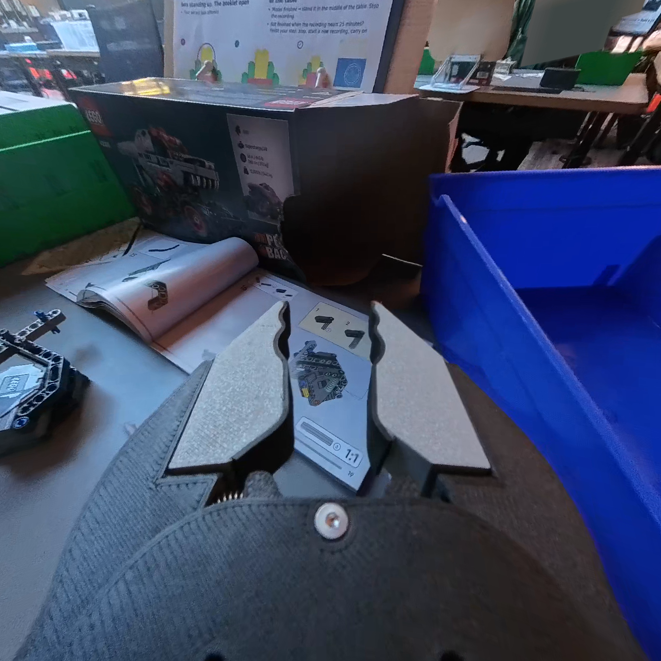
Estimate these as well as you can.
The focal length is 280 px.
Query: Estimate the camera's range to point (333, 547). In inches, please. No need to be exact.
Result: about 2 inches
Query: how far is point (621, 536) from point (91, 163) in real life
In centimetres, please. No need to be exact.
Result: about 51 centimetres
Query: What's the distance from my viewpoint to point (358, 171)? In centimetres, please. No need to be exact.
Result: about 22 centimetres
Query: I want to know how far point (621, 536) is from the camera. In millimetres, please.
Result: about 74 millimetres
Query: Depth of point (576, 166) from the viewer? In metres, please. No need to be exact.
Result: about 1.35 metres
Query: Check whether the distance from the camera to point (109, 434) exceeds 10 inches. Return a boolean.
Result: false
